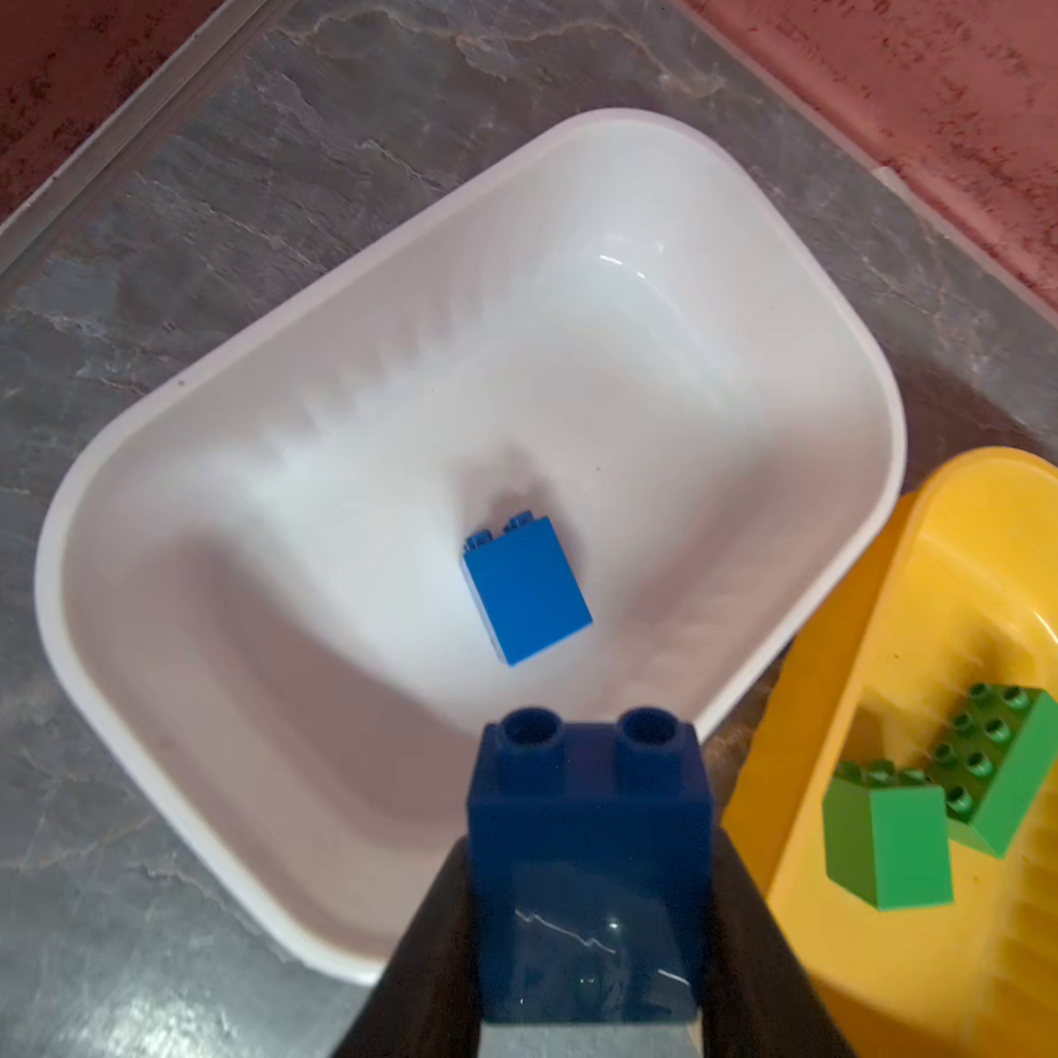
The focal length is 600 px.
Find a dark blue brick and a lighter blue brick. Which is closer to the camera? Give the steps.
Dark blue brick: at (591, 824), depth ≈ 7.4 cm
Lighter blue brick: at (526, 585), depth ≈ 20.0 cm
Depths: 7.4 < 20.0
Closer to the camera: dark blue brick
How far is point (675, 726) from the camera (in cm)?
8.3
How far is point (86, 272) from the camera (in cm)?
21.4
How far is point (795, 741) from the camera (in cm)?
20.2
